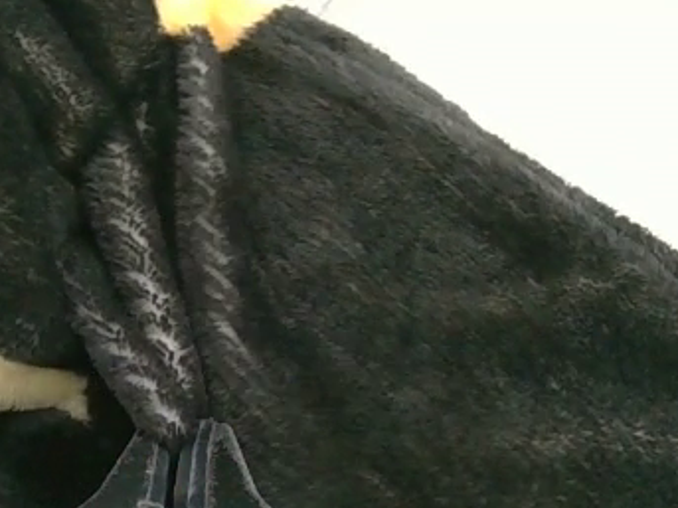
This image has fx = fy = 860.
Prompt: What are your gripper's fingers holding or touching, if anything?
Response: The fingers are at a fold of the dark, fuzzy fabric and seem to be pinching it.

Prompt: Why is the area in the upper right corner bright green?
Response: It isn't green; it's white.

Prompt: Give me the depth of the point seen at (491, 305). No need to be exact.
Response: 168 millimeters

Prompt: What distance separates the spot at pixel (592, 433) from the camera? No need to be exact.
Response: 165 millimeters

Prompt: What depth would a depth sensor at the camera report for the spot at pixel (445, 190)? No need to be exact.
Response: 172 millimeters

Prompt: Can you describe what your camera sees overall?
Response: A dark, fuzzy piece of fabric fills most of the view, with raised folds running up from the gripper at the bottom. The upper right corner is plain white, with a bright yellowish patch at the top edge. A pale object pokes in at the left edge.

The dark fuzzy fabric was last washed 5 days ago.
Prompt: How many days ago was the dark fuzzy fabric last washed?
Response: 5 days ago.

Prompt: How far off is the point seen at (491, 305) from the spot at pixel (445, 190)? No need to be exact.
Response: 24 millimeters

